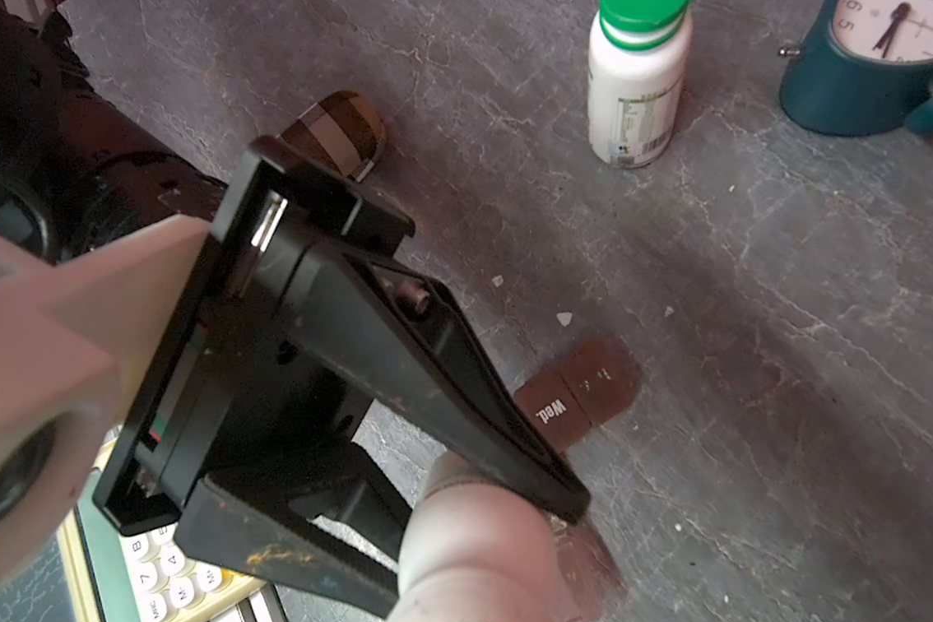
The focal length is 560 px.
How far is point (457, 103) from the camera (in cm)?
39.0
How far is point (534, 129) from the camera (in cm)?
37.1
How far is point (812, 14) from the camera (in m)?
0.342
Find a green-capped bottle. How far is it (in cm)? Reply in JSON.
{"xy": [638, 59], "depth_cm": 26.5}
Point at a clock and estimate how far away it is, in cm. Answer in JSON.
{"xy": [898, 26], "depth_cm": 28.0}
